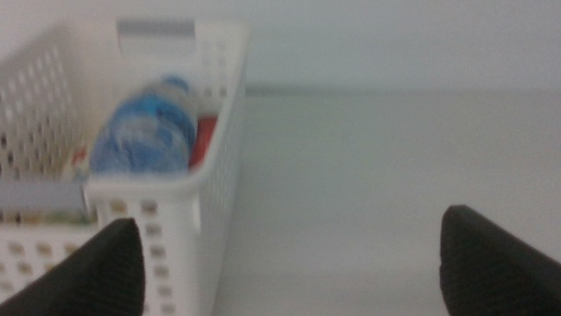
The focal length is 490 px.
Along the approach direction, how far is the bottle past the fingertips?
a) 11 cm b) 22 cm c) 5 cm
b
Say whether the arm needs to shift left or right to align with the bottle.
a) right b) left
b
